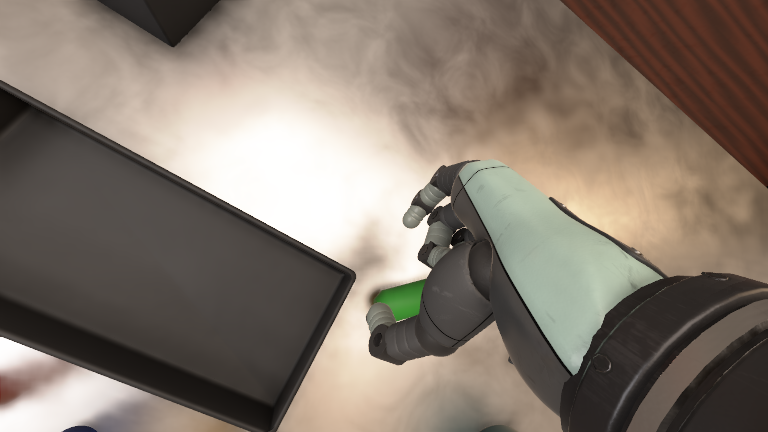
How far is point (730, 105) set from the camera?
123.8 centimetres

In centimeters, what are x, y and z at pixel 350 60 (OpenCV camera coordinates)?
(-3.4, -15.6, 27.3)

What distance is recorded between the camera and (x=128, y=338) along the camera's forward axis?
18.7 cm

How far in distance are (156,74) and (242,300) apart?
194 millimetres

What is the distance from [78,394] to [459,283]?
25.9cm

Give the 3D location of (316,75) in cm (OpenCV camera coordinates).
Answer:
(-6.4, -13.4, 26.0)

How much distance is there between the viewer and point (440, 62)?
12.05 inches

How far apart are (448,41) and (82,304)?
1.318 ft

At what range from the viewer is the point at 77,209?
0.189m

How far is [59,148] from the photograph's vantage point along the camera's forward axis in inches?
7.53

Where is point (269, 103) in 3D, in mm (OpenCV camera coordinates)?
(-102, -100, 243)

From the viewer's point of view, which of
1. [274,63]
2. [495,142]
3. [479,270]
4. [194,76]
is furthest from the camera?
[495,142]

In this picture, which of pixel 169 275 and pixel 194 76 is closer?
pixel 169 275

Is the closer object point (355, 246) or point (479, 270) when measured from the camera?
point (479, 270)

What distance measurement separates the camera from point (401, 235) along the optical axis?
0.860 feet

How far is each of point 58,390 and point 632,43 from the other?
1882mm

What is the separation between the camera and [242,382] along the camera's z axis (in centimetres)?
20.3

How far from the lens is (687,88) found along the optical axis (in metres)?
1.257

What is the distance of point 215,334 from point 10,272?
0.421 ft

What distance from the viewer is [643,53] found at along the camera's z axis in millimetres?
1219

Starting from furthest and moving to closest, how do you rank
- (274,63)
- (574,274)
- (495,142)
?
(495,142) > (274,63) > (574,274)

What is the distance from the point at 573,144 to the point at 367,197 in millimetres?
285
